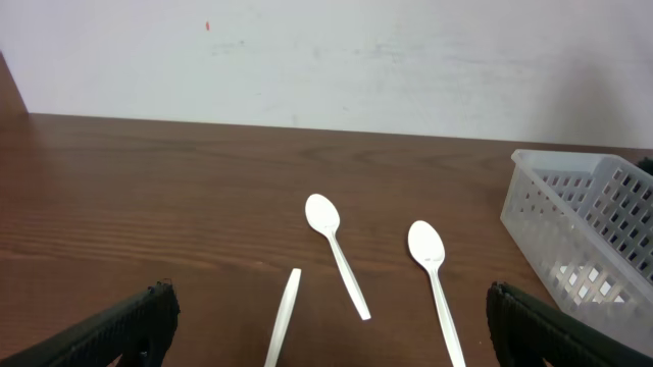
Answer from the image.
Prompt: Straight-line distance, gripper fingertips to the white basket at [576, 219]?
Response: 271 millimeters

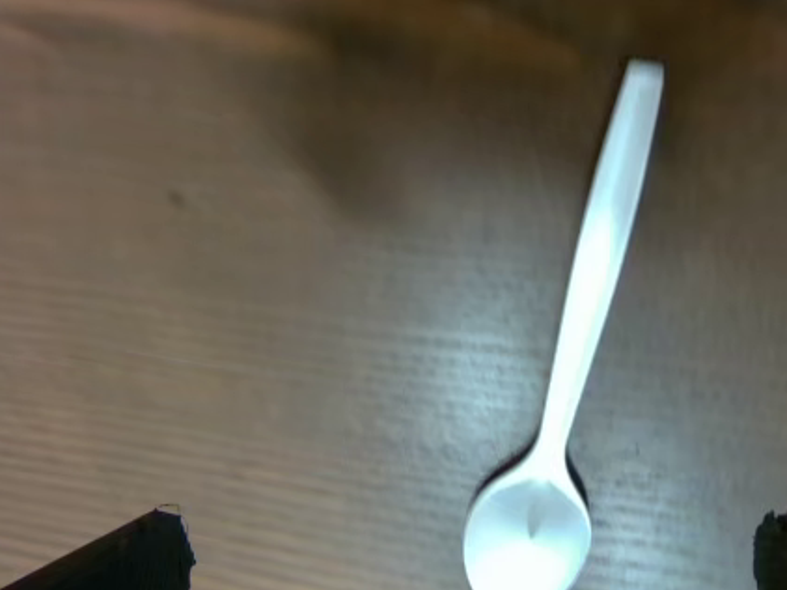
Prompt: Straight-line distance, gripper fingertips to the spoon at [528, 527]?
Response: 90 millimeters

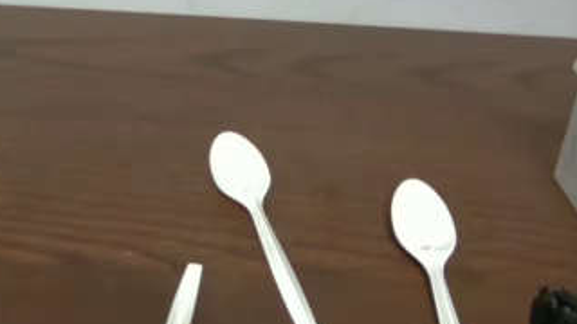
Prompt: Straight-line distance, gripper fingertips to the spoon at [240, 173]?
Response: 289 millimeters

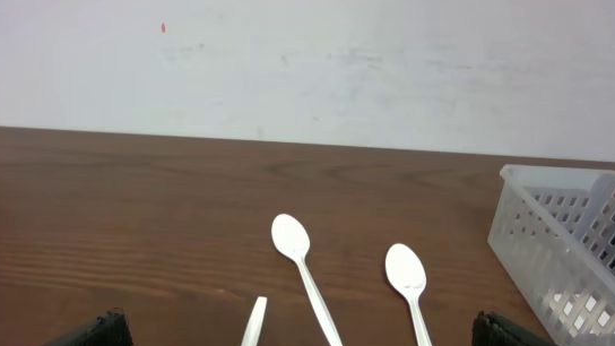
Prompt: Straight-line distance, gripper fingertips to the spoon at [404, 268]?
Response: 281 millimeters

